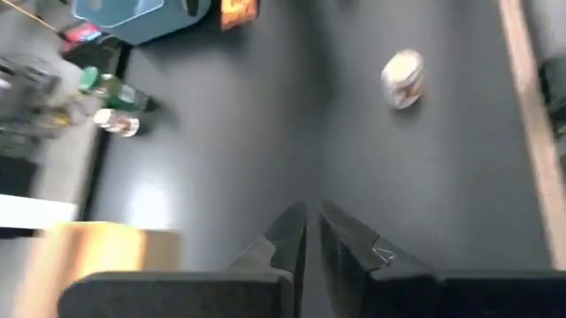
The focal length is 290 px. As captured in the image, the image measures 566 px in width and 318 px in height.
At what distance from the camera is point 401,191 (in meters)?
0.324

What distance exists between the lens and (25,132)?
2.749 m

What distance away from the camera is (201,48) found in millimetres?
552

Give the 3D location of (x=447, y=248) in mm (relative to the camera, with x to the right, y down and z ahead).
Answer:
(165, 89, 291)

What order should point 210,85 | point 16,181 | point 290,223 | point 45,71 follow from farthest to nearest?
point 45,71
point 16,181
point 210,85
point 290,223

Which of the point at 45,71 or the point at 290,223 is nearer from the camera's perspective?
the point at 290,223

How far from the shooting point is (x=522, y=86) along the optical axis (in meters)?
0.301

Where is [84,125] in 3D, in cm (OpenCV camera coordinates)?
(-166.8, -29.7, 235.4)

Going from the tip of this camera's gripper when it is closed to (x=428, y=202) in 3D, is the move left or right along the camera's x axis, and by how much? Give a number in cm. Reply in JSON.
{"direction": "right", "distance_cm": 14.5}

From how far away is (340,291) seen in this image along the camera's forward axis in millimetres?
76

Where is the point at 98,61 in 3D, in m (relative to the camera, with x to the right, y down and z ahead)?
(-1.324, -0.711, 2.010)

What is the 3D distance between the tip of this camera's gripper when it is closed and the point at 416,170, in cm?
25.5

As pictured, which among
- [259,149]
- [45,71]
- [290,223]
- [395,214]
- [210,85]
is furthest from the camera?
[45,71]

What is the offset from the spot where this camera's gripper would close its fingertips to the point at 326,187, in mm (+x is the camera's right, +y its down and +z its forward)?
(42, 14, 254)

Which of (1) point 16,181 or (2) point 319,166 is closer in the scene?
(2) point 319,166

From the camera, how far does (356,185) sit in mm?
348

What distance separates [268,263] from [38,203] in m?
1.684

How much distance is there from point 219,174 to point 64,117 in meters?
2.812

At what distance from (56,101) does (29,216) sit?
1942 mm

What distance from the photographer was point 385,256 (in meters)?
0.064

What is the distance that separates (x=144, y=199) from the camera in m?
0.503

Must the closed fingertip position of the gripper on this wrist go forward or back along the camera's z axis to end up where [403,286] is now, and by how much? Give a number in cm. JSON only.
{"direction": "back", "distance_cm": 6.6}

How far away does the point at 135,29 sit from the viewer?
57.8cm

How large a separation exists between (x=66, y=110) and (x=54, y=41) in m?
1.049

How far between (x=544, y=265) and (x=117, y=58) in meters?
0.805

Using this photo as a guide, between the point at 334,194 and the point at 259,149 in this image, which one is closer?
the point at 334,194

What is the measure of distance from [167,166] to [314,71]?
0.971 ft
